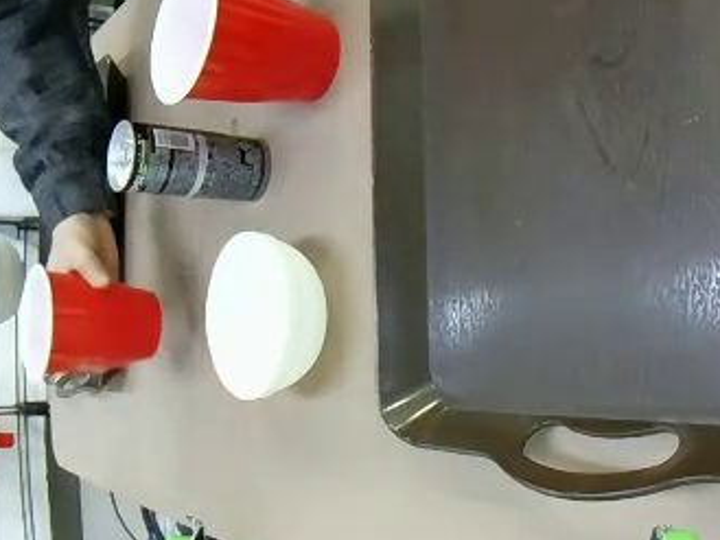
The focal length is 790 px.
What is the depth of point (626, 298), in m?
0.352
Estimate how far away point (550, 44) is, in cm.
38.2
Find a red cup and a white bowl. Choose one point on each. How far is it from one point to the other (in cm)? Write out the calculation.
Red cup: pixel (230, 42), depth: about 45.9 cm
White bowl: pixel (265, 302), depth: about 52.1 cm
Offset across the image: about 16.0 cm
Depth offset = 52.1 - 45.9 = 6.2 cm
Total distance = sqrt(offset across the image^2 + depth offset^2) = sqrt(16.0^2 + 6.2^2) = 17.2 cm
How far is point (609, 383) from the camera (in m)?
0.360
